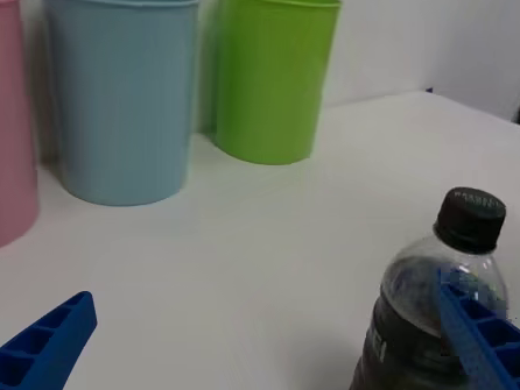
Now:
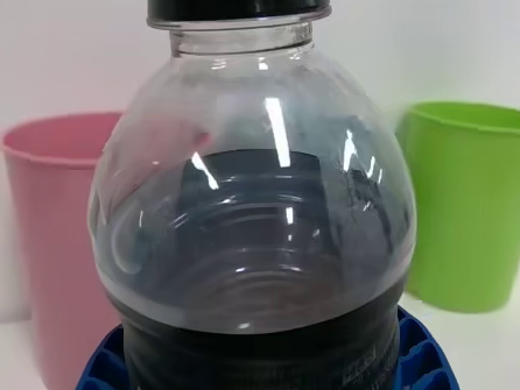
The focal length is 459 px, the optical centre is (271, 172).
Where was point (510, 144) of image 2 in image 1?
[302, 15]
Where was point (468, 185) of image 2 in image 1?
[272, 52]
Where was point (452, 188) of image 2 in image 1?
[260, 55]
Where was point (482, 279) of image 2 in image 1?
[288, 135]
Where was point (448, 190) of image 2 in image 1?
[257, 58]
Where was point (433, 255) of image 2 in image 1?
[248, 117]
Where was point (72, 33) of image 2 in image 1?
out of view
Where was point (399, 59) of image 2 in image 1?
out of view
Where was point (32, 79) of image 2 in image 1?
out of view
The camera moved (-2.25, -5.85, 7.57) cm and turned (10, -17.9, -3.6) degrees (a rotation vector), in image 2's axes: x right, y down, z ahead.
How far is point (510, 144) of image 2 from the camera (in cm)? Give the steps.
Same point in image 1: (302, 15)
Lens distortion: small
With the camera's turn undone = (302, 15) rotated by (-10, 17.9, 3.6) degrees = (458, 99)
Parallax in x = 458 - 510 = -52 px
Pixels from centre = 458 - 271 = 187 px
Depth = (focal length × move right - pixels from centre × move ahead) / parallax = (459 × (-2.25) - 187 × 7.57) / (-52) = (-1032.75 - 1415.59) / (-52) = -2448.34 / (-52) = 47.1 cm
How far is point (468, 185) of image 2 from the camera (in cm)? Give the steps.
Same point in image 1: (272, 52)
Lens distortion: small
With the camera's turn undone = (272, 52) rotated by (-10, 17.9, 3.6) degrees = (424, 136)
Parallax in y = 136 - 185 = -49 px
Pixels from centre = 136 - 172 = -36 px
Depth = (focal length × move down - pixels from centre × move ahead) / parallax = (459 × (-5.85) - (-36) × 7.57) / (-49) = (-2685.15 - (-272.52)) / (-49) = -2412.63 / (-49) = 49.2 cm
